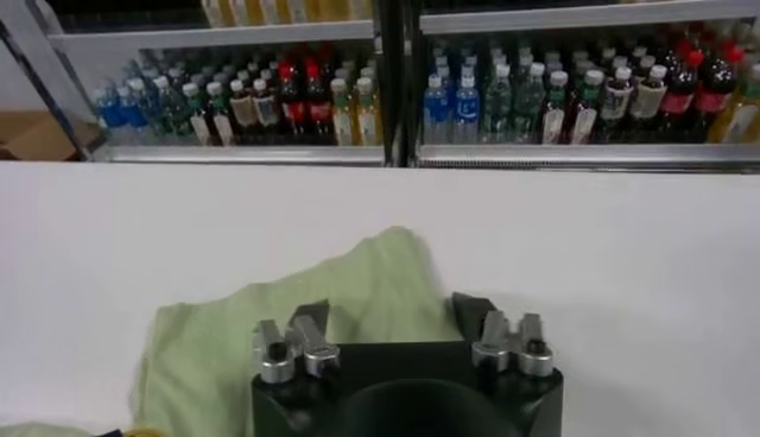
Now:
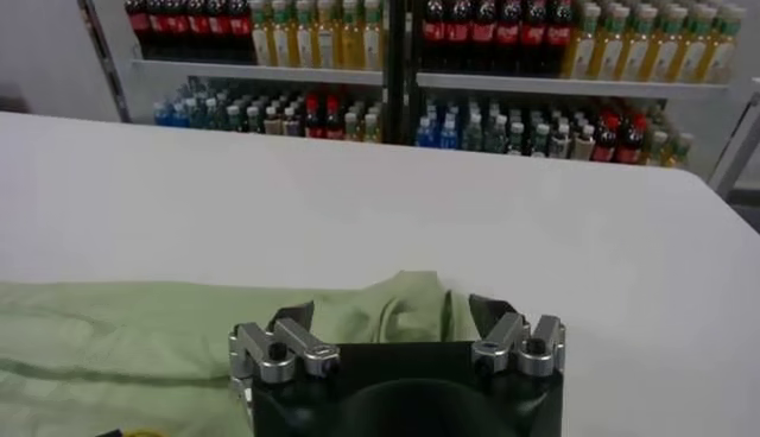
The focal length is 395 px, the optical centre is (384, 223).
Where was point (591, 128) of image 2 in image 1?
[662, 70]
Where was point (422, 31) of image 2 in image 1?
out of view
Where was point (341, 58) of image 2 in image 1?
[316, 7]
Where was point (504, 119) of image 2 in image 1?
[540, 68]
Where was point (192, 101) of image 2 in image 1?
[139, 83]
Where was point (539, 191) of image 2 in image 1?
[720, 278]
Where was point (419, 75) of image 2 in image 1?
[423, 19]
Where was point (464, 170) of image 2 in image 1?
[541, 225]
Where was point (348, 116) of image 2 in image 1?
[335, 84]
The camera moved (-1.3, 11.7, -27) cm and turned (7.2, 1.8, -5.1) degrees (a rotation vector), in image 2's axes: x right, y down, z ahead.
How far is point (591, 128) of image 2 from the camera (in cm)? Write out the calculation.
In image 1: (662, 70)
Lens distortion: small
With the camera's turn undone = (662, 70) rotated by (-7.2, -1.8, 5.1) degrees = (644, 150)
Disparity in x = 644 - 591 = 53 px
Pixels from centre = 644 - 384 = 260 px
Depth = (focal length * move right - pixels from centre * move ahead) / disparity = (395 * (-1.3) - 260 * (-27)) / 53 = (-513.5 - (-7020)) / 53 = 6506.5 / 53 = 122.8 cm
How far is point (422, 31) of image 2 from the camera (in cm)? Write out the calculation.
In image 1: out of view, so can't triangulate
Depth ~ 118.6 cm
